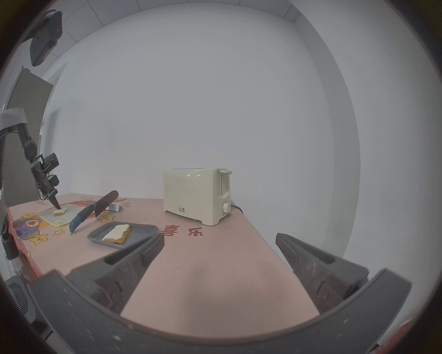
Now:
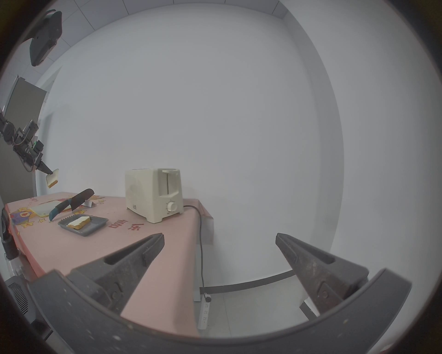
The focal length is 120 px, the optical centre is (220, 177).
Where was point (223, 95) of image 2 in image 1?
[251, 100]
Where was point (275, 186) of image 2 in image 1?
[296, 186]
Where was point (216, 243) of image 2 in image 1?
hidden
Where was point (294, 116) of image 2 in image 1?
[310, 122]
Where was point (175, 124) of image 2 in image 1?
[207, 124]
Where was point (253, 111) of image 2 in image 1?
[278, 116]
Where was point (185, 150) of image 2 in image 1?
[218, 151]
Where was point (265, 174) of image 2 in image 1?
[288, 175]
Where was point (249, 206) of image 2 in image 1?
[275, 205]
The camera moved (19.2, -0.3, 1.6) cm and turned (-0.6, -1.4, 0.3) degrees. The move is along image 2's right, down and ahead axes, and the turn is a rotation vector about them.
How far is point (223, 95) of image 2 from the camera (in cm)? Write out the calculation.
In image 1: (251, 100)
Lens distortion: too large to triangulate
Depth by eye ~ 62.9 cm
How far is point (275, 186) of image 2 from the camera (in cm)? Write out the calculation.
In image 1: (296, 186)
Lens distortion: too large to triangulate
Depth by eye ~ 69.7 cm
